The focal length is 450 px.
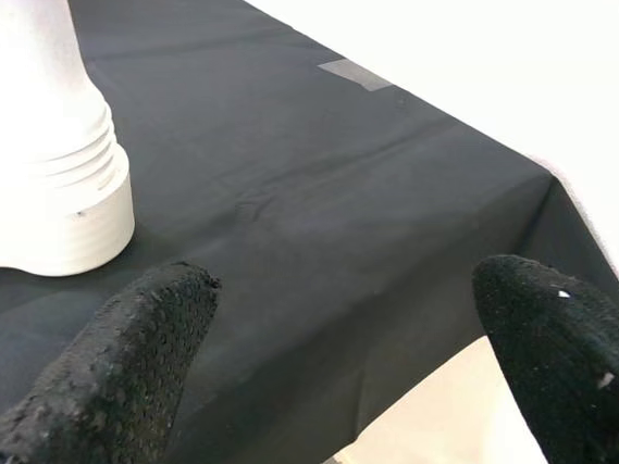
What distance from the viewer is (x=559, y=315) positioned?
0.234 feet

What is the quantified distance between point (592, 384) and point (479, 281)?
0.04m

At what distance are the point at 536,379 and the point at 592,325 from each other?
15mm

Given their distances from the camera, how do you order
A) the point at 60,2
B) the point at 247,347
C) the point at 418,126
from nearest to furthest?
the point at 60,2, the point at 247,347, the point at 418,126

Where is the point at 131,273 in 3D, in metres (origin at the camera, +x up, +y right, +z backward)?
(-0.020, -0.086, -0.215)

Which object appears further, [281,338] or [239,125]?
[239,125]

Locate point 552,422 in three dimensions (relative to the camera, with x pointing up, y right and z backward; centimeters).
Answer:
(-3.2, 4.0, -7.3)

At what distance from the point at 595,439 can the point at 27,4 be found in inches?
7.39

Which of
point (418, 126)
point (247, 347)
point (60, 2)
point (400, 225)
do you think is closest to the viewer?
point (60, 2)

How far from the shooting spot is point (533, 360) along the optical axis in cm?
7.7

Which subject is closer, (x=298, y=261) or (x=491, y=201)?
(x=298, y=261)

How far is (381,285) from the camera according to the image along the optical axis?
0.24m

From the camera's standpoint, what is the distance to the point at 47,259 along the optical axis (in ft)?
0.66

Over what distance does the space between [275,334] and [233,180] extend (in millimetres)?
114

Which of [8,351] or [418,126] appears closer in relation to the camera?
[8,351]

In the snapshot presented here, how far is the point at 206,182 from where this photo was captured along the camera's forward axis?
0.28 metres

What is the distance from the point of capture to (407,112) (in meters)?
0.38

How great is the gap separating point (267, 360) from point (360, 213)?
11.1cm

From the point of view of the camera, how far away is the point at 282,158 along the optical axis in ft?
1.01

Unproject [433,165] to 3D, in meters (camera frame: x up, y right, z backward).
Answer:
(0.048, 0.090, -0.322)

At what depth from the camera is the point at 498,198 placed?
30.5 centimetres

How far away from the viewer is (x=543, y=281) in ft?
0.26

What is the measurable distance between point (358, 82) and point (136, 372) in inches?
15.30
